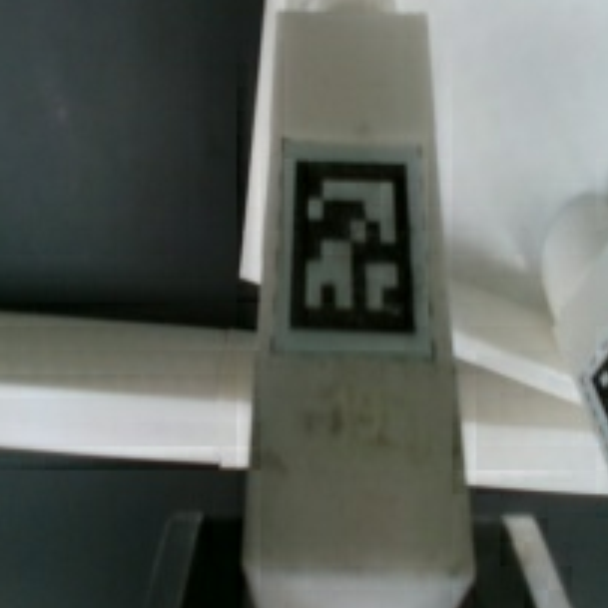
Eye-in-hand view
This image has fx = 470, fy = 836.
Q: How far do you reckon the spot at column 55, row 25 is from the spot at column 118, row 262, in centimetres? Just the number.
A: 6.0
Q: Give me the depth of the spot at column 244, row 148. Report lengths in centimetres. Just the number.
A: 19.9
Q: Need the closer of the spot at column 91, row 94 and the spot at column 118, row 510 to the camera.
A: spot at column 91, row 94
Q: how much further is the spot at column 588, row 531 than the spot at column 55, row 25 from the cam
Report lengths in centimetres. Just the number.
A: 7.4
Q: What is the direct line distance between the spot at column 211, row 396 and the spot at column 118, row 510, in centimetres? Just the number.
A: 8.9
Q: Is the spot at column 211, row 396 more distant from the camera than 40 cm? Write 1 for yes and 0 for no.
A: 0
Q: From this vantage point, how far off is the spot at column 118, row 262, in centimetres? Just the number.
A: 21.7
